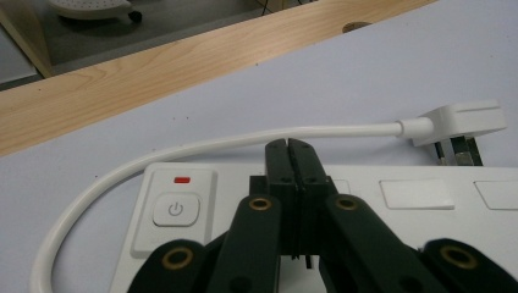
**Question:** Explaining to a person looking back at the camera: is the white power strip on their left or right relative to the power button at (177, 205)?
**Answer:** left

**Question:** If an outpainting tool extended the scene outward past the power button at (177, 205), away from the white power strip, which border would grow, right or left?
**Answer:** left

